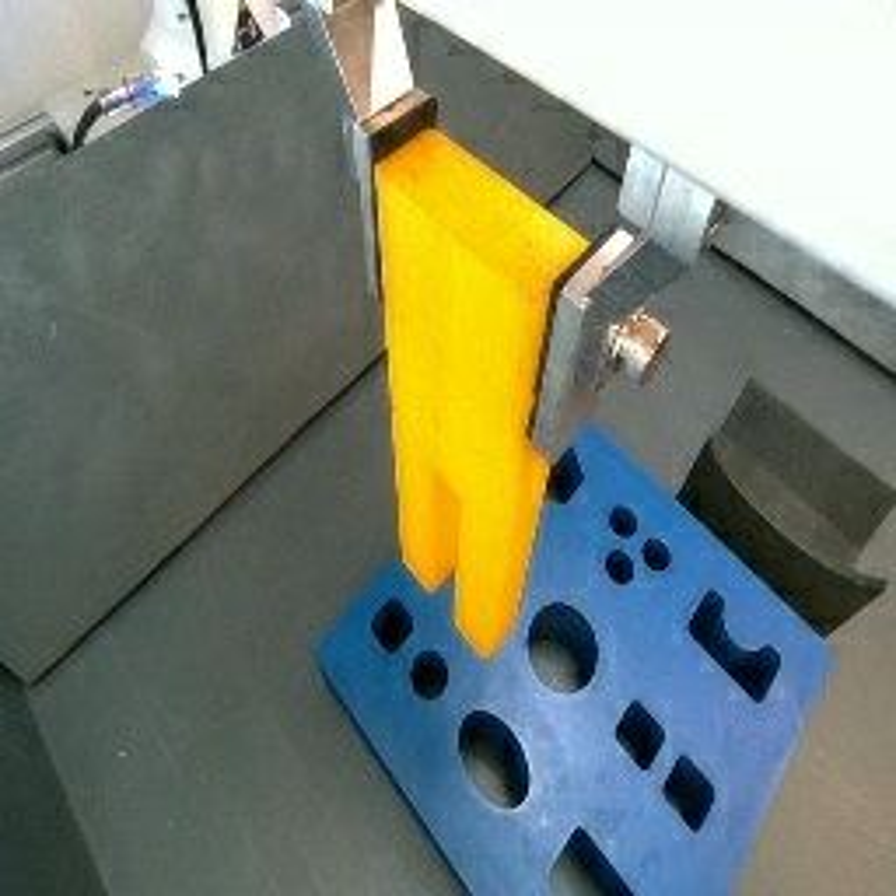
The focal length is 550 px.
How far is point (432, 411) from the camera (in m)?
0.160
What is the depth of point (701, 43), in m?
0.066
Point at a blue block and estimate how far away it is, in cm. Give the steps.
Position in the image: (649, 701)
Opposite edges: (441, 853), (727, 550)
Size in pixels = √((727 − 441)² + (853 − 550)²) = 417 px
Real size ≈ 22.8 cm
Depth = focal length × real size / size in pixels = 550 × 22.8 / 417 = 30.1 cm
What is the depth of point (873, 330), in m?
0.485
